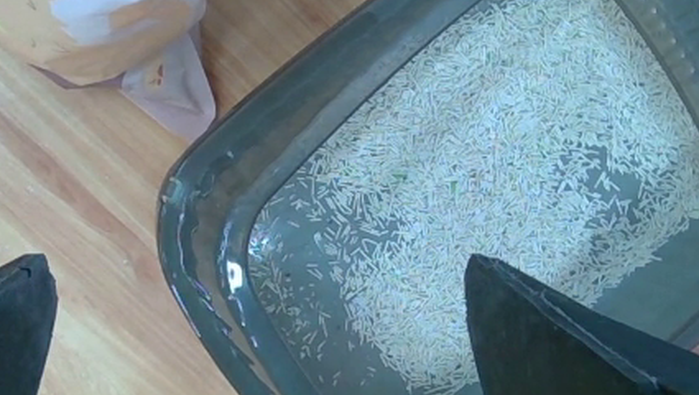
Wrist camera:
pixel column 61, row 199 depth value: 39.5 centimeters
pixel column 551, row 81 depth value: 45.4 centimeters
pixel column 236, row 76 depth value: 41.1 centimeters
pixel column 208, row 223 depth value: 32.4 centimeters
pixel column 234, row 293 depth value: 30.5 centimeters
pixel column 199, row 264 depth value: 33.3 centimeters
